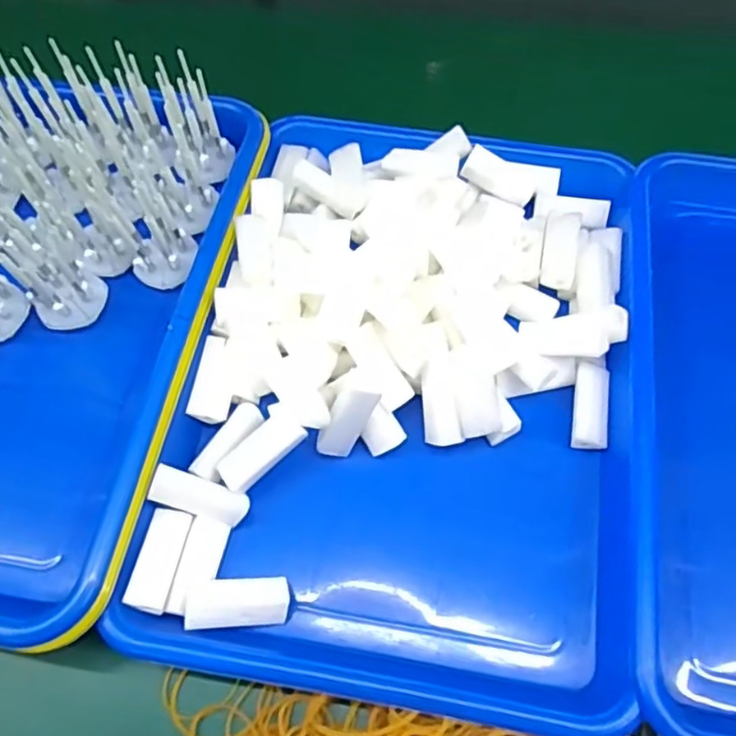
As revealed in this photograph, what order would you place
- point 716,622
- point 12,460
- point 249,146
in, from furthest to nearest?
point 249,146, point 12,460, point 716,622

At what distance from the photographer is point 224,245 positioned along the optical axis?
37.0 centimetres

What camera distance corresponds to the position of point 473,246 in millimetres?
369

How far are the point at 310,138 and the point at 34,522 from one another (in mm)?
280

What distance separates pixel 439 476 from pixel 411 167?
19.5 cm

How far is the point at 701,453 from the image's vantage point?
13.33 inches

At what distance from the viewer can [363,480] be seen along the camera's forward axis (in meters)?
0.337

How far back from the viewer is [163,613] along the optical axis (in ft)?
0.975

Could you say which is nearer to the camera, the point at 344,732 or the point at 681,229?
the point at 344,732

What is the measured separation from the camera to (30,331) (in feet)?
1.228

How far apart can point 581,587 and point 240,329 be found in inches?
8.52

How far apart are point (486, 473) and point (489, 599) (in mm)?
64

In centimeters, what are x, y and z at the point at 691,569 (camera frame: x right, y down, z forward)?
(15.8, 9.8, 31.1)

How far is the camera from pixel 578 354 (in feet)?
1.126

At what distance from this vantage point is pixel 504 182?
0.408 meters

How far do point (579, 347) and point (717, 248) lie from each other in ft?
0.466

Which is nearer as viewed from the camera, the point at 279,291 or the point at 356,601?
the point at 356,601

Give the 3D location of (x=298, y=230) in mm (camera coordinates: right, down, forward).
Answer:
(-42, -83, 397)

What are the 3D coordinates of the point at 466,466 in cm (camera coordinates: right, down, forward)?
(5.2, 5.2, 34.2)

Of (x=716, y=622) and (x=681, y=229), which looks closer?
(x=716, y=622)

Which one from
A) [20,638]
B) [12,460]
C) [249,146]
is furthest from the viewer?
[249,146]

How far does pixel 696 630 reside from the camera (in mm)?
295

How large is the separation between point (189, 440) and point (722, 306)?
0.313 m
